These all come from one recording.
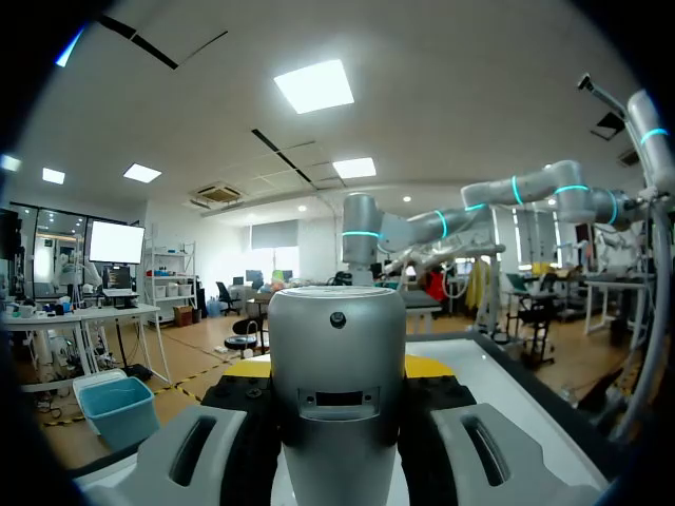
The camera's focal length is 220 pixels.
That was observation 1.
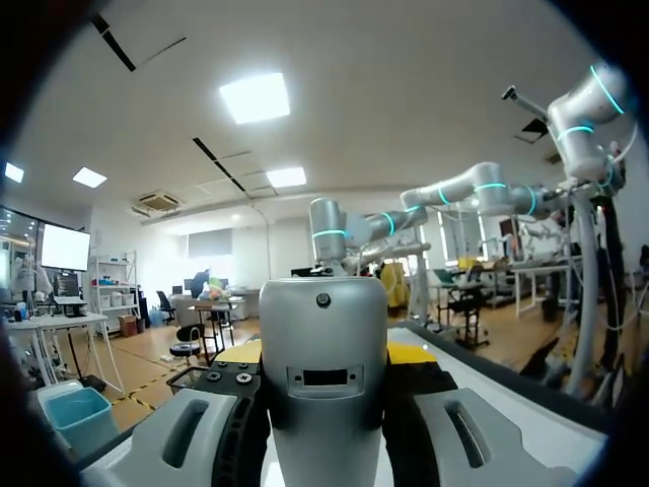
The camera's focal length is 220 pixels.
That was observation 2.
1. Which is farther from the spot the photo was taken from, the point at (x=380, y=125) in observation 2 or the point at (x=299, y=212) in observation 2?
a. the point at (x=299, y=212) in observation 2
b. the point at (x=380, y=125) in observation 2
a.
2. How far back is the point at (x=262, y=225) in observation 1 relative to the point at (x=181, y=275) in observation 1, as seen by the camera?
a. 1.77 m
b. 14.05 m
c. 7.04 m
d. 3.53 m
a.
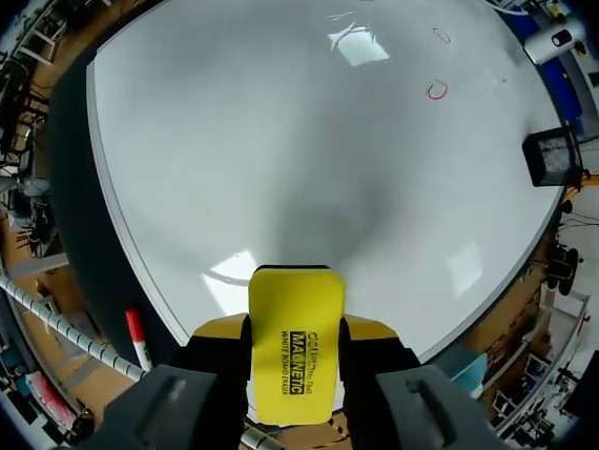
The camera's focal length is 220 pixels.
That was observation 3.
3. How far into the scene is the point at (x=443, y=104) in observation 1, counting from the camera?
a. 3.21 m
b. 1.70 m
b.
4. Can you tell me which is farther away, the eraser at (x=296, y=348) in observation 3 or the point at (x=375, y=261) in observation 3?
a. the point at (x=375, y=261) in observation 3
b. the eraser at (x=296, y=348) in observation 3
a.
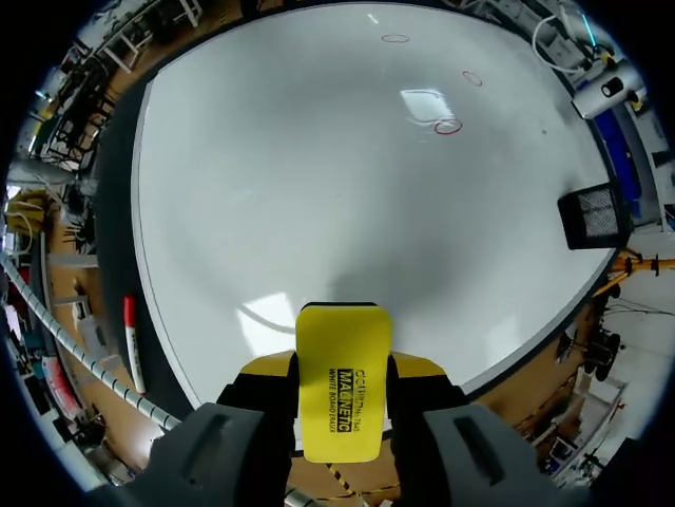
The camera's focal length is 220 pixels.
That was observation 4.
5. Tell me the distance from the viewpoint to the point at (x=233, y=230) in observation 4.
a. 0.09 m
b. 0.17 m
b.
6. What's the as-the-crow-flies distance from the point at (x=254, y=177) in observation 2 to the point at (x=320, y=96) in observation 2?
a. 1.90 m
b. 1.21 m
a.
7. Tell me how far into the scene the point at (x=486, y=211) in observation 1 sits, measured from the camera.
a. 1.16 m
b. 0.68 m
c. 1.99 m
b.
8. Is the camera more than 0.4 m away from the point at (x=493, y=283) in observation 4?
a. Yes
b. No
b.
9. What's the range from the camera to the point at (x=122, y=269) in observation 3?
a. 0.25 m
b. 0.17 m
b.
